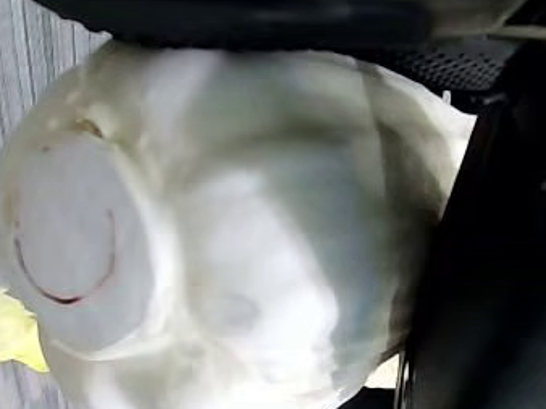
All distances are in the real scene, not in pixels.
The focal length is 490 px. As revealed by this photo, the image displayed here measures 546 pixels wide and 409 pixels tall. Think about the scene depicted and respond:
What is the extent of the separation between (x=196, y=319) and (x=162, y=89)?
0.03m

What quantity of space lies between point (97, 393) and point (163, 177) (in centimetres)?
3.7

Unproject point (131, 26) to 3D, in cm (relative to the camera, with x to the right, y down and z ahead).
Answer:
(-1.8, -2.3, 7.2)

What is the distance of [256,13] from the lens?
65mm

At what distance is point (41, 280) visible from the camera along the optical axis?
0.250 feet

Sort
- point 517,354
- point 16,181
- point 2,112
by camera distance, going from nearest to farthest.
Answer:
point 517,354, point 16,181, point 2,112

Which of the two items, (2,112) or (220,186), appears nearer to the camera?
(220,186)

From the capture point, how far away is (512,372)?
5.6 centimetres

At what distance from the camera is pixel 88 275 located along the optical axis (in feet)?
0.24

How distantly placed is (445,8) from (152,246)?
0.163ft

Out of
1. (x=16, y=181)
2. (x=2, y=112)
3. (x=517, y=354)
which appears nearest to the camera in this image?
(x=517, y=354)

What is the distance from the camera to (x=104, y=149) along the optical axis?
0.235 ft

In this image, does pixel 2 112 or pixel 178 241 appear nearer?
pixel 178 241

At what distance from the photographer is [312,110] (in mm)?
73

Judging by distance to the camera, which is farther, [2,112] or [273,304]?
[2,112]

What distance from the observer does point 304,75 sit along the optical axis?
7.4cm

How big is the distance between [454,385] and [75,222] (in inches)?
2.24

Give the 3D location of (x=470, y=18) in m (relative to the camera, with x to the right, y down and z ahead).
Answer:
(0.027, -0.026, 0.065)

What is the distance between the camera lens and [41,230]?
0.08 m

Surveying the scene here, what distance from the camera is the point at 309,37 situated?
2.71 inches

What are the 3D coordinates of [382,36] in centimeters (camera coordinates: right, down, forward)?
(1.5, -2.3, 6.7)

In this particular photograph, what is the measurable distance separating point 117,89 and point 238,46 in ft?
0.06

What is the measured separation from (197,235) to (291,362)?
22 millimetres
